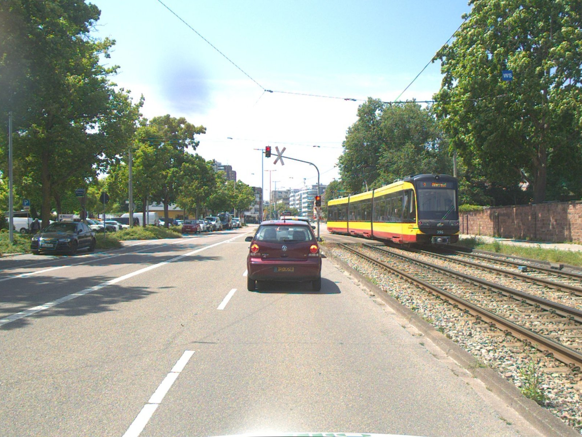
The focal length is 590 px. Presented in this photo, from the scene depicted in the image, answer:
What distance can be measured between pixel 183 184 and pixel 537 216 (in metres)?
37.8

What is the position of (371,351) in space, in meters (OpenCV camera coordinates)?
(0.94, 1.48, 6.85)

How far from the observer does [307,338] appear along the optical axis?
7.46 meters

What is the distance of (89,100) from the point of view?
29.8 meters

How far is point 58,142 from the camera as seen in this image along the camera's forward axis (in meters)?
31.2

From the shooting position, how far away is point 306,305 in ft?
34.5

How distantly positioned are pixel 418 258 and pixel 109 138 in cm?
1807

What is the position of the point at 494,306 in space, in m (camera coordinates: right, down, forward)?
(3.75, 1.55, 10.83)

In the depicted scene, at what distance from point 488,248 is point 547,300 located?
15589mm

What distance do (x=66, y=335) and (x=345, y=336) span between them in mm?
3629

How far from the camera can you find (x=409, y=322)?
8915 mm

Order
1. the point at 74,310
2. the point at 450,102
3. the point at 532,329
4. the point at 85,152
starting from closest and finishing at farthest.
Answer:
the point at 532,329, the point at 74,310, the point at 85,152, the point at 450,102

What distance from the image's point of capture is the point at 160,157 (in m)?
52.8

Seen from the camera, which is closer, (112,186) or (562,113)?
(562,113)

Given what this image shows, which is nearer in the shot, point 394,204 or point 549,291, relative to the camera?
point 549,291

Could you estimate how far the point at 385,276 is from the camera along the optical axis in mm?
16195

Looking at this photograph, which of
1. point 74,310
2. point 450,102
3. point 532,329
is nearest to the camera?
point 532,329

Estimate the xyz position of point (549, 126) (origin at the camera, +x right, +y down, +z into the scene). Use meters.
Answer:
(15.60, -5.27, 35.33)

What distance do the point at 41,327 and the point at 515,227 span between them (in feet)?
111

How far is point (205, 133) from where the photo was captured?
208 feet

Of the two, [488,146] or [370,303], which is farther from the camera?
[488,146]

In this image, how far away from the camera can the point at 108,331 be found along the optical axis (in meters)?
8.01

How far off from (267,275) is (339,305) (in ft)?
6.95
